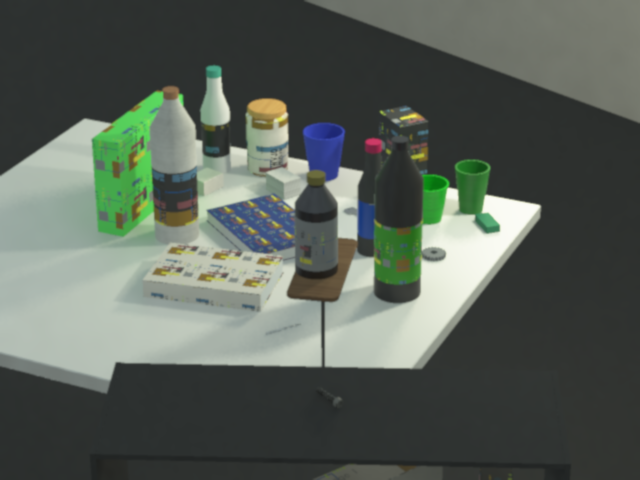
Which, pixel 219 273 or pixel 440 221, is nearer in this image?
pixel 219 273

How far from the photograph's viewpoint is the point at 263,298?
10.461 feet

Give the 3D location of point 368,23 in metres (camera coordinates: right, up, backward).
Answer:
(0.192, 0.857, -6.872)

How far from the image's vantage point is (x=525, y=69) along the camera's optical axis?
631.4cm

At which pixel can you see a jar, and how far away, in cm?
(266, 136), 363.7 cm

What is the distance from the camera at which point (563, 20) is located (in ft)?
20.02

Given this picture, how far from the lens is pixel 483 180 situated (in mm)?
3486

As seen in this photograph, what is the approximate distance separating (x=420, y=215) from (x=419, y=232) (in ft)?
0.11

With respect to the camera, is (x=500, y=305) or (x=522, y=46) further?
(x=522, y=46)

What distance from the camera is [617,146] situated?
5.81 metres

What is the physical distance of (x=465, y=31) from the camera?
6482mm

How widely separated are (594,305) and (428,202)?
5.003 feet

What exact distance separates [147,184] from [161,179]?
0.15 m

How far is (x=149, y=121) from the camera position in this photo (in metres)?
3.45

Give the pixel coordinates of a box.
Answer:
(125,169)

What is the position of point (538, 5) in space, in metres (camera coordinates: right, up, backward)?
(0.776, 0.833, -6.168)

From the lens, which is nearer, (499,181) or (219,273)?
(219,273)

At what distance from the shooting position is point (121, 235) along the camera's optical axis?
344.1 cm

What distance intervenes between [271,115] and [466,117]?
2.50 meters
